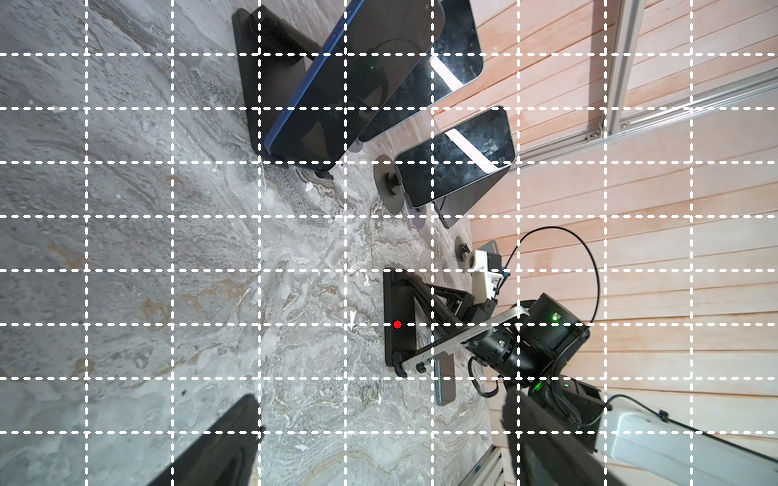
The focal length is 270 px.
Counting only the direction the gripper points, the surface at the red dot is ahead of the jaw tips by 21 centimetres.
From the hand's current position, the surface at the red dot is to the right.
